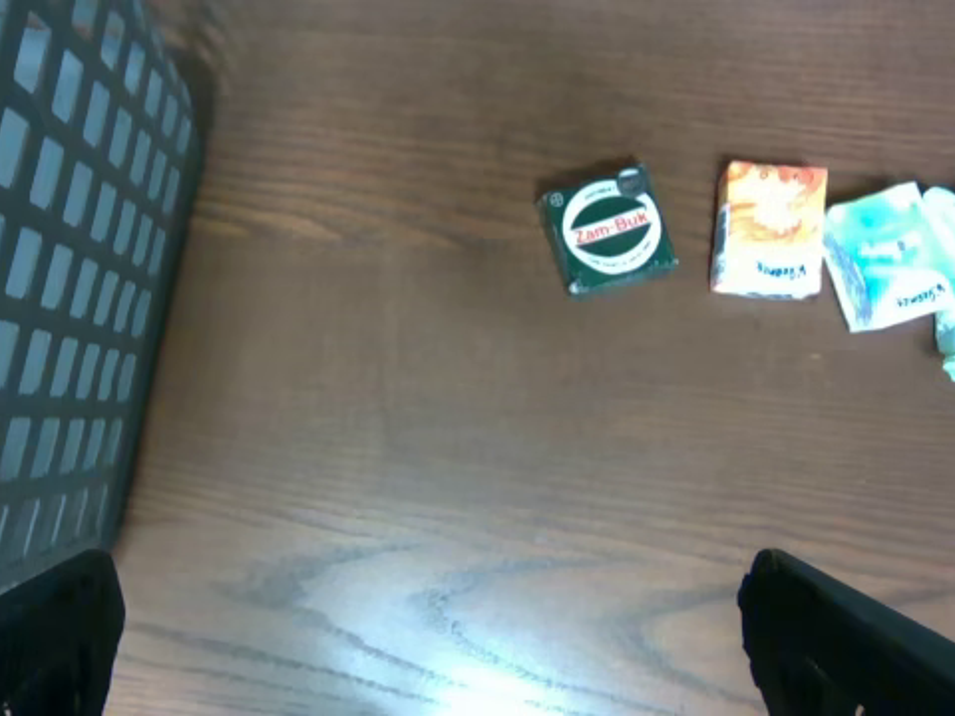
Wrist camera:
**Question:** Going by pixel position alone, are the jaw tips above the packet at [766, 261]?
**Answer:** No.

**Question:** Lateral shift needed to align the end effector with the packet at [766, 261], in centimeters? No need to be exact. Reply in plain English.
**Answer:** To be in line with the packet at [766, 261], the fingertips should slide 19 centimeters right.

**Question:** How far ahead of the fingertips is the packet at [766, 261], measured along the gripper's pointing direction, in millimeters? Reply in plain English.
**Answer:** Counting only the direction the gripper points, the packet at [766, 261] is ahead of the jaw tips by 279 millimeters.

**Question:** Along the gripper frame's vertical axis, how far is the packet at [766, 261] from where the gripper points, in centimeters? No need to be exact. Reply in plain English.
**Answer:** For the arm to point straight at the packet at [766, 261], its up/down shift in the gripper's frame is 4 centimeters down.

